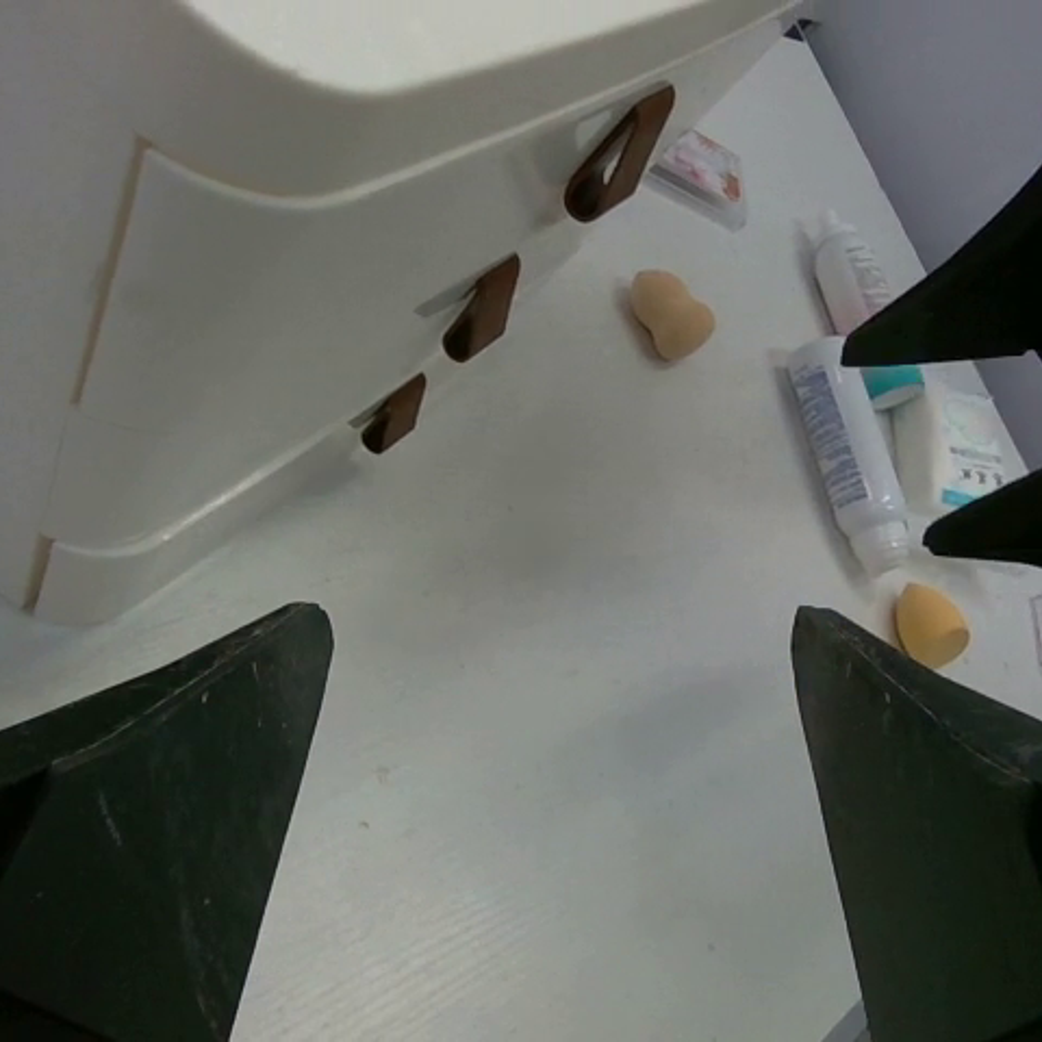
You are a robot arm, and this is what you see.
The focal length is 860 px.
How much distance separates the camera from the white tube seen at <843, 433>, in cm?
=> It's about 54.3 cm away.
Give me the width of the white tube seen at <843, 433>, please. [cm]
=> The white tube seen at <843, 433>: about 4.3 cm.
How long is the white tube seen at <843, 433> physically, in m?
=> close to 0.156 m
